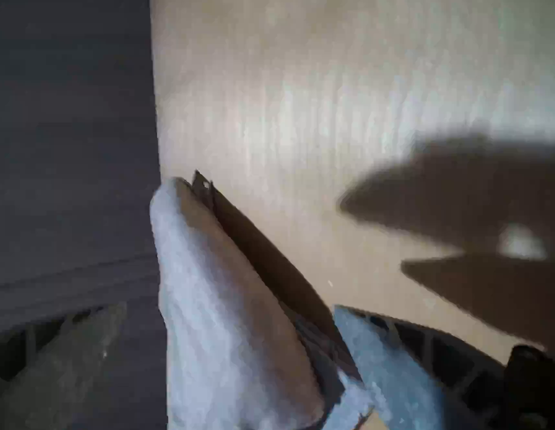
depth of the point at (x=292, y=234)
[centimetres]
Approximately 21.6 cm.
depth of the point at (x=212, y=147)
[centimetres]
Approximately 29.6 cm.
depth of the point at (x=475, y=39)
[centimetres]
Approximately 10.4 cm.
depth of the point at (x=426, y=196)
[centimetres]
Approximately 13.3 cm.
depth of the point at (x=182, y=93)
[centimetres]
Approximately 33.6 cm.
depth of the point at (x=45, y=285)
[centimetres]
Approximately 86.7 cm.
